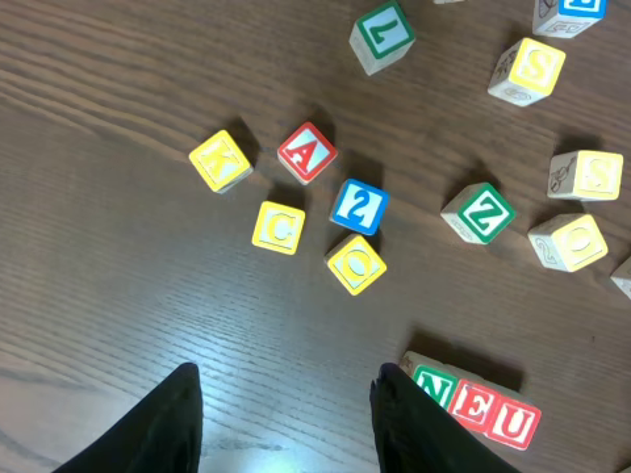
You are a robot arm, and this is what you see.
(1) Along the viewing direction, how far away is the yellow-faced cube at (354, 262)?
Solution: The camera's distance to the yellow-faced cube at (354, 262) comes out to 0.280 metres.
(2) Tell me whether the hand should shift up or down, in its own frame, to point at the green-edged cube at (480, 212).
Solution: In the gripper frame, the vertical direction toward the green-edged cube at (480, 212) is down.
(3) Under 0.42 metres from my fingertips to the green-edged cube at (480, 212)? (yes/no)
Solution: Yes.
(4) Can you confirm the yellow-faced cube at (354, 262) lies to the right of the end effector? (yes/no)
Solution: Yes.
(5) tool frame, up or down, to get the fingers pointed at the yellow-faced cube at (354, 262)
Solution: To aim directly at the yellow-faced cube at (354, 262), the end effector must shift, in its own frame, down.
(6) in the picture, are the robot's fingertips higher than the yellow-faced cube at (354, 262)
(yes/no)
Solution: No.
